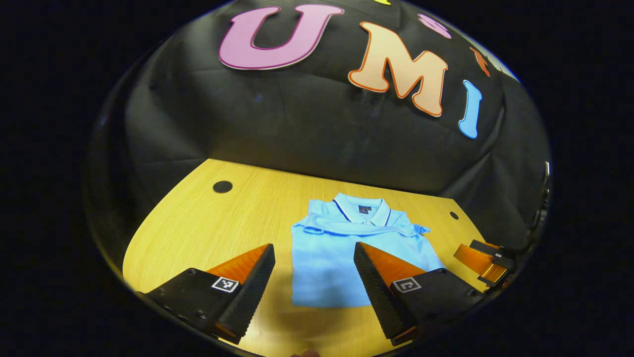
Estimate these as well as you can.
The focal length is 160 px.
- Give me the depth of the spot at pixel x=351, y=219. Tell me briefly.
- I'd estimate 34.0 cm.
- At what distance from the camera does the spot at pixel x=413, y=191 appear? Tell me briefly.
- 52.4 cm from the camera.
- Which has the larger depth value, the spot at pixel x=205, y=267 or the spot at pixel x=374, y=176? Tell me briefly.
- The spot at pixel x=374, y=176, I'd say.
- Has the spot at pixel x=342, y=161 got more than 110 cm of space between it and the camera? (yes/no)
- No
